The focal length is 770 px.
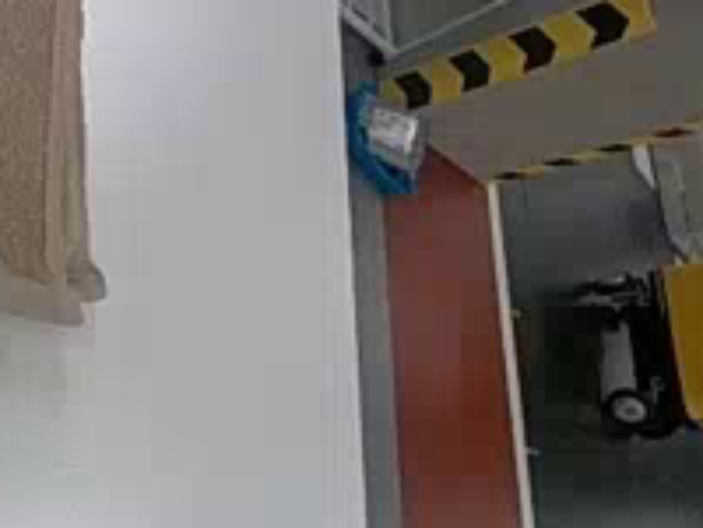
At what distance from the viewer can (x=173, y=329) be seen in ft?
1.170

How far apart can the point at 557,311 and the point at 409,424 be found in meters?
1.608

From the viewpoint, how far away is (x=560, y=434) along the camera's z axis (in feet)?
10.994

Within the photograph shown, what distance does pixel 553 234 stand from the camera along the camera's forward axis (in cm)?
387.2

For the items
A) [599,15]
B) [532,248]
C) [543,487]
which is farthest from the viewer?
[532,248]

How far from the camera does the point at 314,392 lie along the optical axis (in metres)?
0.444

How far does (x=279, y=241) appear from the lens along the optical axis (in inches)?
17.51

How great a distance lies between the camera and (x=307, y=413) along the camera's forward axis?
434 mm

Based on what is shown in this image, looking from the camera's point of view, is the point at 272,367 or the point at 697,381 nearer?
the point at 272,367

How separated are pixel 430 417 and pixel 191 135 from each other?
6.743 ft

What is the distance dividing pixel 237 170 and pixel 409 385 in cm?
192.7

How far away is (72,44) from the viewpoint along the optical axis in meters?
0.315

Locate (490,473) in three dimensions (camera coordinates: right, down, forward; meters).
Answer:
(0.444, 0.689, 2.666)

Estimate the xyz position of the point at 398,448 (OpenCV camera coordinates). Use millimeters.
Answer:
(119, 502, 2159)

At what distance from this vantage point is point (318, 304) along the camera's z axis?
1.527 feet

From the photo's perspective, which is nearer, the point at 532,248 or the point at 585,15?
the point at 585,15

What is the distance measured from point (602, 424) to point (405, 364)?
194.7 cm

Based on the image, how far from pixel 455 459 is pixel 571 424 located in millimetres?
1198

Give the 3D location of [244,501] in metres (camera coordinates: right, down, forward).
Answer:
(-0.053, 0.116, 0.375)

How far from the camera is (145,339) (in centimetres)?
33.9

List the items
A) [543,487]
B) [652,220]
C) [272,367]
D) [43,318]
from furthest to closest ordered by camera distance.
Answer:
[652,220] > [543,487] > [272,367] > [43,318]

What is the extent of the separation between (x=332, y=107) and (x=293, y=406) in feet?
0.701

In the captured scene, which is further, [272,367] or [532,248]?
[532,248]
